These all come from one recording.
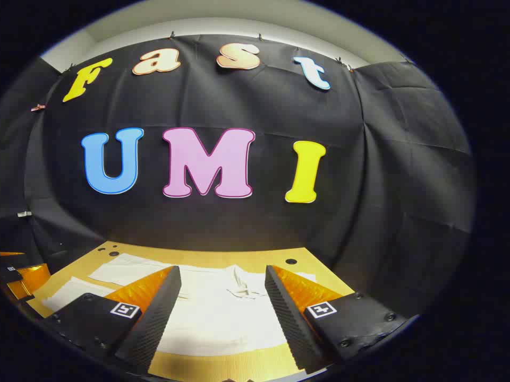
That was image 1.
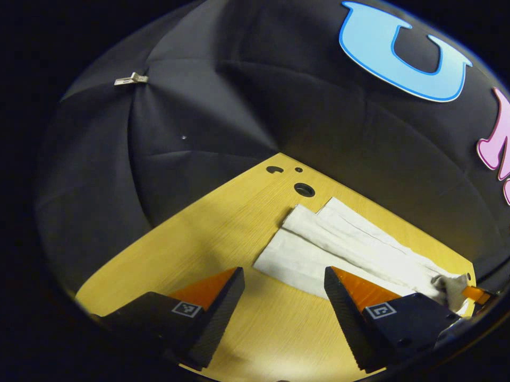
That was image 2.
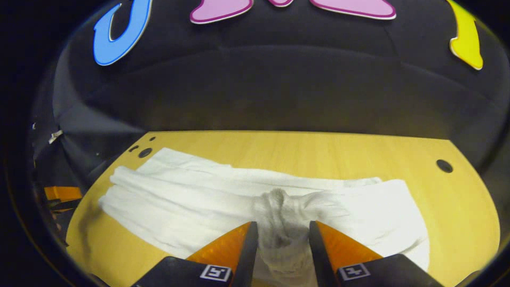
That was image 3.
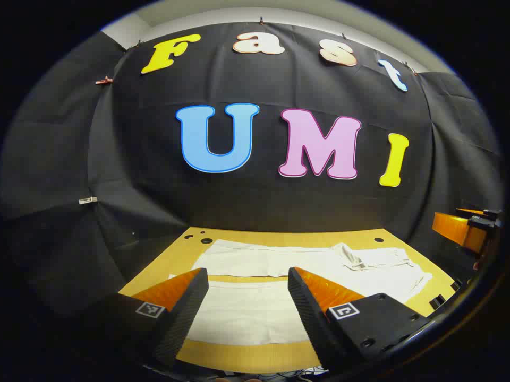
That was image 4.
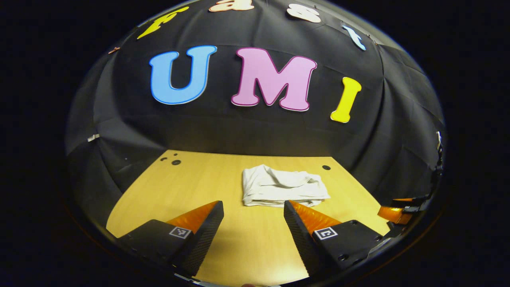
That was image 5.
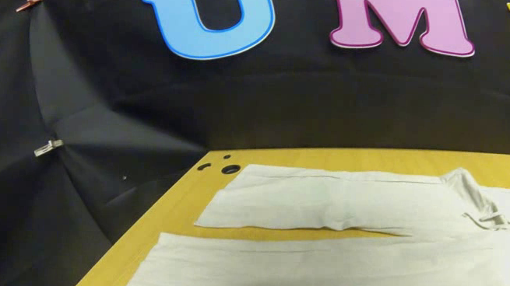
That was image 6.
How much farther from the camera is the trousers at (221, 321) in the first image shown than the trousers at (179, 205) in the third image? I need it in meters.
0.051
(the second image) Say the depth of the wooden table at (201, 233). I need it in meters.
0.239
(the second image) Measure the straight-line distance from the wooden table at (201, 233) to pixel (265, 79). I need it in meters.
0.416
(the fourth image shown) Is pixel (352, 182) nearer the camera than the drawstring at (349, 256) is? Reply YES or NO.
NO.
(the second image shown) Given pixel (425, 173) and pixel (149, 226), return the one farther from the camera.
pixel (149, 226)
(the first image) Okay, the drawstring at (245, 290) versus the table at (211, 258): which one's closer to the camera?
drawstring
